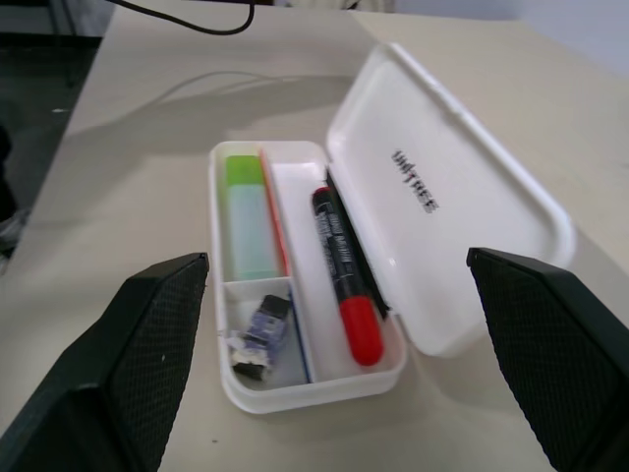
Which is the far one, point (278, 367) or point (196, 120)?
point (196, 120)
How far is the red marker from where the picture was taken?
20.5 cm
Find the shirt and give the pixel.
not in the image
